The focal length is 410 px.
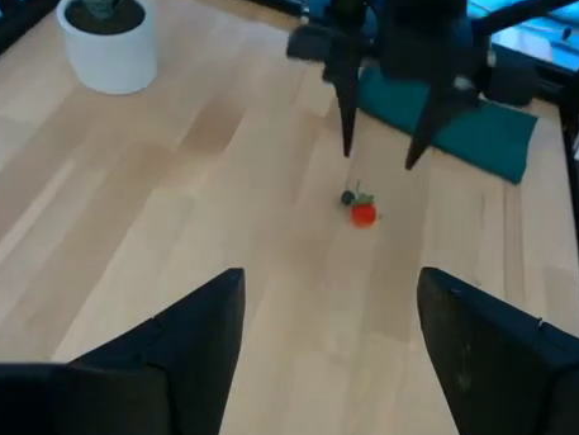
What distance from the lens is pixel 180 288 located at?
1.200 feet

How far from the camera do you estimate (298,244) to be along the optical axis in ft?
1.347

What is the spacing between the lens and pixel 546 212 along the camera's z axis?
0.494 meters

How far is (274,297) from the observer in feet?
1.233

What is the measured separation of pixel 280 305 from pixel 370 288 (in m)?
0.091

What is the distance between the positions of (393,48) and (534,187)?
1.129 feet

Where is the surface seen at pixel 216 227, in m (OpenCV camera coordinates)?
(-0.072, 0.010, 0.405)

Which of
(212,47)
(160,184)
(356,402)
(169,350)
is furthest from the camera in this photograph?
(212,47)

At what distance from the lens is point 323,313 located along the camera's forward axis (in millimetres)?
375

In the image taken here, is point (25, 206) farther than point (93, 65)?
No

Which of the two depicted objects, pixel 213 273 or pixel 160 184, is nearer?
pixel 213 273

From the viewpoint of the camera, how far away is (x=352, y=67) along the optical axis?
0.310m

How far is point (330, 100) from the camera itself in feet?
1.750

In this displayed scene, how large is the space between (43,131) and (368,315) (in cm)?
38.3

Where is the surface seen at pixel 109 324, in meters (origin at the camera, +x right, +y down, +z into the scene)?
(-0.149, 0.088, 0.339)

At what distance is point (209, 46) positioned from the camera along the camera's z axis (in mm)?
551

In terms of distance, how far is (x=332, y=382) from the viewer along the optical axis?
34.3 cm

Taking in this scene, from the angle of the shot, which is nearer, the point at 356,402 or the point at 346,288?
the point at 356,402

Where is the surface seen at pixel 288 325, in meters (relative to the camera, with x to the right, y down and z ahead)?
(-0.001, 0.096, 0.364)

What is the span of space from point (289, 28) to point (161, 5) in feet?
0.604

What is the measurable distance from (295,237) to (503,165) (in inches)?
11.60

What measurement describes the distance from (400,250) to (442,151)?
0.555ft

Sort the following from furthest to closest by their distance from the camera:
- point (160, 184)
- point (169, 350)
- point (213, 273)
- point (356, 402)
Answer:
point (160, 184) → point (213, 273) → point (356, 402) → point (169, 350)
